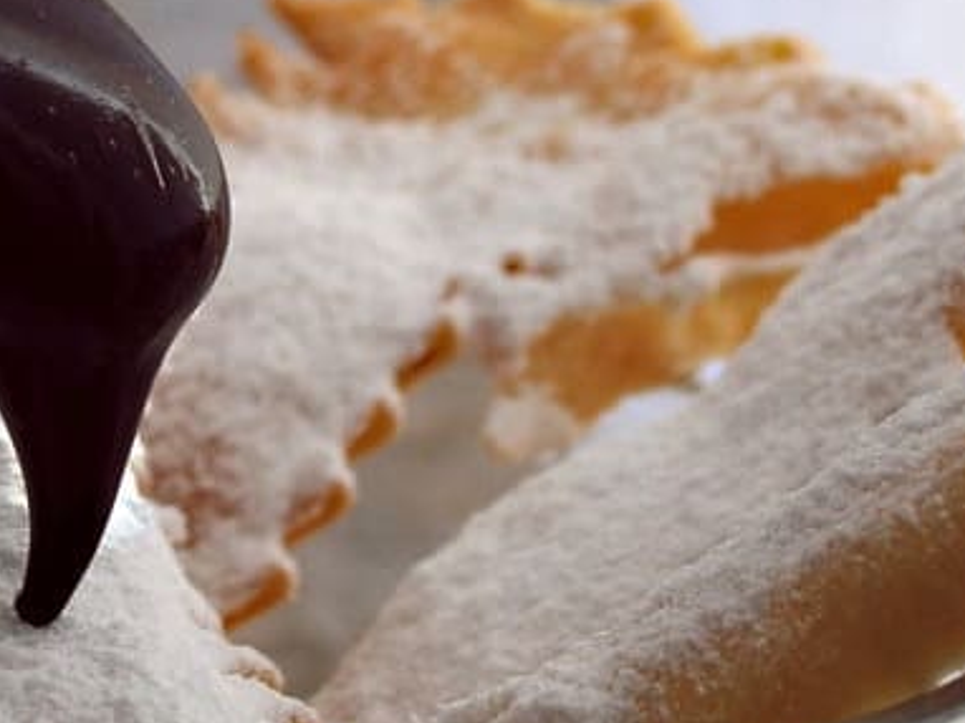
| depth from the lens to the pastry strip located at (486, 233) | 51 cm |
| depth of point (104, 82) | 41 cm |
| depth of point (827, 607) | 38 cm |
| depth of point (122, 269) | 41 cm |
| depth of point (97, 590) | 41 cm |
